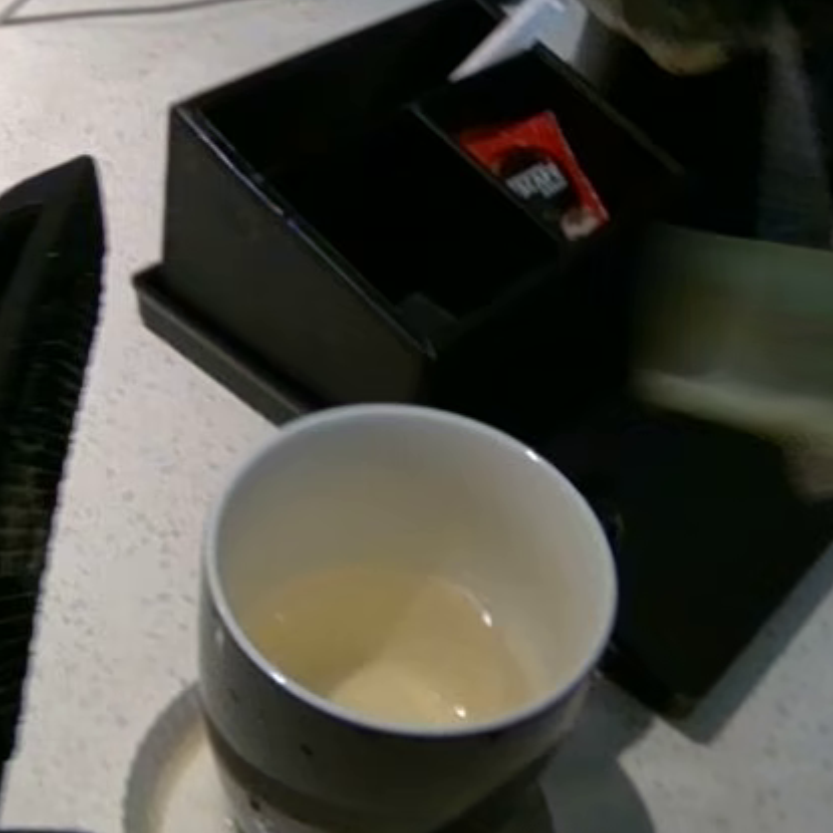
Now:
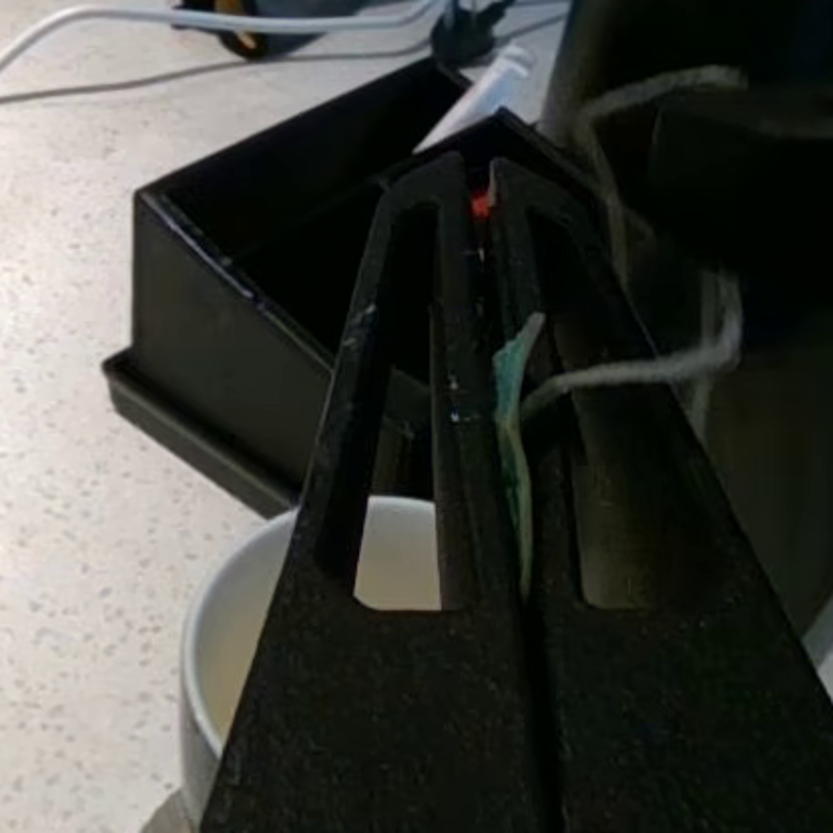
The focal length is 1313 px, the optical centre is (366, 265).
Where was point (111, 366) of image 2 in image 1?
[140, 280]
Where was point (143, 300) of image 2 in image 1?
[174, 215]
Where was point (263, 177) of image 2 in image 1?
[297, 99]
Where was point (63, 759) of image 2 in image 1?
[81, 651]
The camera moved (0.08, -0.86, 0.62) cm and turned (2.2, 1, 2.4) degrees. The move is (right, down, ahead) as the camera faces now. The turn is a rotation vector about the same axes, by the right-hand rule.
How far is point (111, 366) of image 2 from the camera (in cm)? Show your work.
Match in image 1: (140, 280)
Lens distortion: small
Without the rotation = (140, 280) rotated by (-2.2, -1, -2.4) degrees = (118, 341)
Disparity in y = 341 - 366 = -25 px
Pixels from centre = 341 - 265 = 76 px
Depth = (focal length × move down - pixels from centre × move ahead) / disparity = (1313 × (-0.86) - 76 × 0.62) / (-25) = (-1129.18 - 47.12) / (-25) = -1176.3 / (-25) = 47.1 cm
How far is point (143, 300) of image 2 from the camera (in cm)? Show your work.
Match in image 1: (174, 215)
Lens distortion: small
Without the rotation = (174, 215) rotated by (-2.2, -1, -2.4) degrees = (150, 274)
Disparity in y = 274 - 300 = -26 px
Pixels from centre = 274 - 265 = 9 px
Depth = (focal length × move down - pixels from centre × move ahead) / disparity = (1313 × (-0.86) - 9 × 0.62) / (-26) = (-1129.18 - 5.58) / (-26) = -1134.76 / (-26) = 43.6 cm
